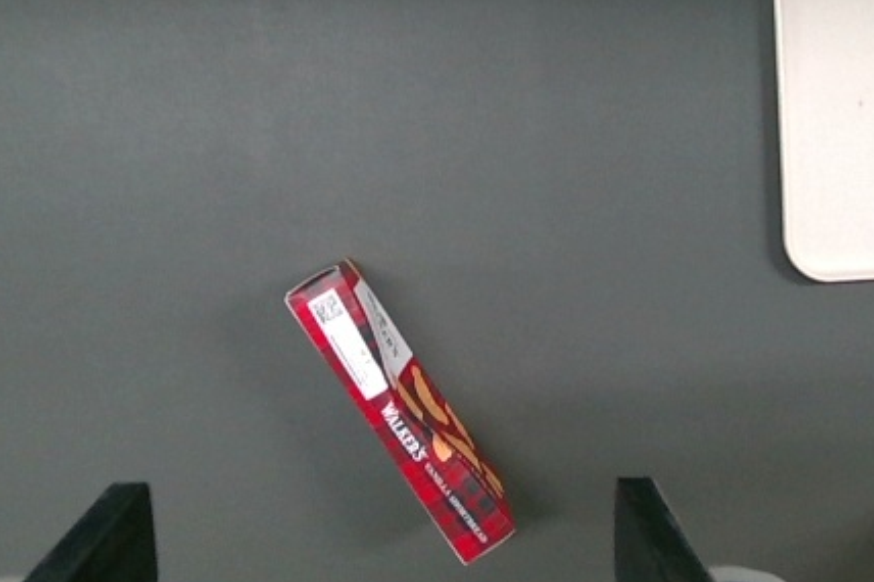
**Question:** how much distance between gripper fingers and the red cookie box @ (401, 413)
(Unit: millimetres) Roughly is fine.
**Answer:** Something like 346 mm.

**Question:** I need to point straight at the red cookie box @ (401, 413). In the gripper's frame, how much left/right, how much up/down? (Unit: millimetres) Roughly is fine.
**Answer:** Move the gripper 9 mm to the left and 119 mm down.

